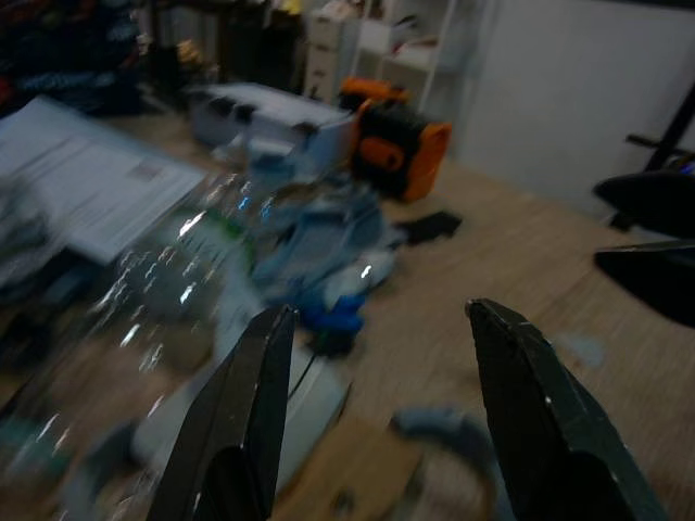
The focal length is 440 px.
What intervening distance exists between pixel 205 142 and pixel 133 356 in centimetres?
35.7

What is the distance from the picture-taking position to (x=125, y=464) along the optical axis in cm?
17.0

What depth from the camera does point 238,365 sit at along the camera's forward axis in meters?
0.080

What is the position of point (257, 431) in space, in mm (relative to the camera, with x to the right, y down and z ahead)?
(-15, 28, 73)

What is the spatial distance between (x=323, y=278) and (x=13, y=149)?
21.6 centimetres

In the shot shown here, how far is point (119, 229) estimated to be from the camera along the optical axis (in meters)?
0.250

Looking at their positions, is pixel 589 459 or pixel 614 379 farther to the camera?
pixel 614 379

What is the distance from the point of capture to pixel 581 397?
0.238 ft

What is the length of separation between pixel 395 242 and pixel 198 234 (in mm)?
156

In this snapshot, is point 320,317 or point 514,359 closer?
point 514,359

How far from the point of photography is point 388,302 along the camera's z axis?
303mm

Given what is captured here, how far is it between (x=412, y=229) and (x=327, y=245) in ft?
0.354

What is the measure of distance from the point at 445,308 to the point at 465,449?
0.116 m

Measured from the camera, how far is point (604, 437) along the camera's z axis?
6.6cm

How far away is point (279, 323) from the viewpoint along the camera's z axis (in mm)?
96

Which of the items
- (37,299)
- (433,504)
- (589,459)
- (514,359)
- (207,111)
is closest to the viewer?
(589,459)

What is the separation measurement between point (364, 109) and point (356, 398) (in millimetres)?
315

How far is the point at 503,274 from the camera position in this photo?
1.173 ft

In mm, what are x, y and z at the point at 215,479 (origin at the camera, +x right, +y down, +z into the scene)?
(-20, 32, 64)

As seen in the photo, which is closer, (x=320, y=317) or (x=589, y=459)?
(x=589, y=459)

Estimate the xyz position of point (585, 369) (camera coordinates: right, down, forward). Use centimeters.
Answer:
(14.6, 6.8, 27.0)

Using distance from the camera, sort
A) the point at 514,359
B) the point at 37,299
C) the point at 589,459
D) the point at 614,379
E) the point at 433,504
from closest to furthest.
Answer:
1. the point at 589,459
2. the point at 514,359
3. the point at 433,504
4. the point at 37,299
5. the point at 614,379

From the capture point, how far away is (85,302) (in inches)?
8.84
